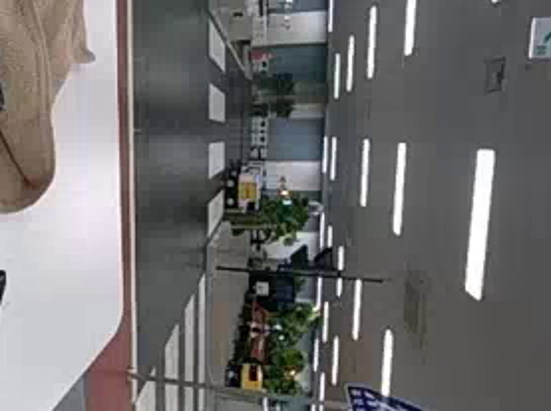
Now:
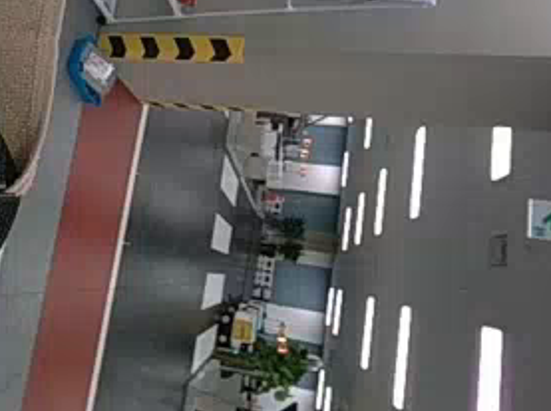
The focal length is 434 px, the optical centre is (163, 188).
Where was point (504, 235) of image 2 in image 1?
[502, 58]
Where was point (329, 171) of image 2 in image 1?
[314, 18]
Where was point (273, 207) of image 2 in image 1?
[260, 66]
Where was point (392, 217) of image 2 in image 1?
[385, 56]
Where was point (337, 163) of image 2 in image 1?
[322, 8]
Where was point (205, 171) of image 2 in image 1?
[194, 42]
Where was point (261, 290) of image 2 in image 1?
[258, 151]
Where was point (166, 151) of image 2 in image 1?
[155, 29]
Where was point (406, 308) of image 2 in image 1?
[402, 144]
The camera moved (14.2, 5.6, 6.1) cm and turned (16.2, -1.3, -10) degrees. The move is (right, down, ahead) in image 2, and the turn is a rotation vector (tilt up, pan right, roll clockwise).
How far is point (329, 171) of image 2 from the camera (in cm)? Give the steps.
Match in image 1: (314, 18)
Lens distortion: small
Without the rotation = (314, 18) rotated by (-16.2, 1.3, 10) degrees = (332, 175)
Disparity in y = 175 - 171 = 4 px, too small to triangulate
Depth ≈ 1425.6 cm
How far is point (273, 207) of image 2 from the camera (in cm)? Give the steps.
Match in image 1: (260, 66)
Lens distortion: small
Without the rotation = (260, 66) rotated by (-16.2, 1.3, 10) degrees = (276, 210)
Disparity in x = 276 - 273 = 3 px, too small to triangulate
Depth ≈ 1453.4 cm
